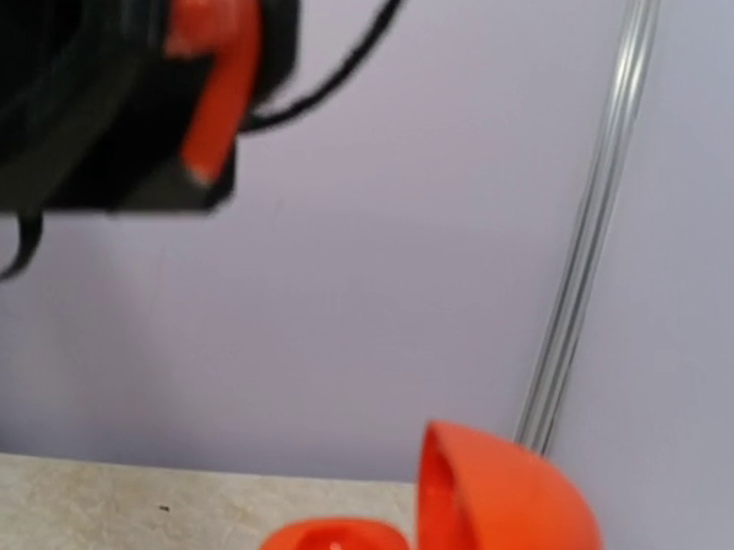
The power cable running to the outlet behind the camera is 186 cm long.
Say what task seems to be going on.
Unclear from this view

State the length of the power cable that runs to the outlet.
186 cm

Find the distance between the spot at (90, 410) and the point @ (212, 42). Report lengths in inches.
29.9 in

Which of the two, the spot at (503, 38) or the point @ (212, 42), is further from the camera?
The spot at (503, 38) sits farther back.

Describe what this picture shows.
A close-up view shows blurry black and orange-red equipment at the upper left, glossy orange-red curved shapes at the bottom, and a pale panel with a shiny metal strip behind them.

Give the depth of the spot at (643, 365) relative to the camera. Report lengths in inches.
Close to 33.5 in.

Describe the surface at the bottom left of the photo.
It is a beige, mottled surface that looks like stone or tile.

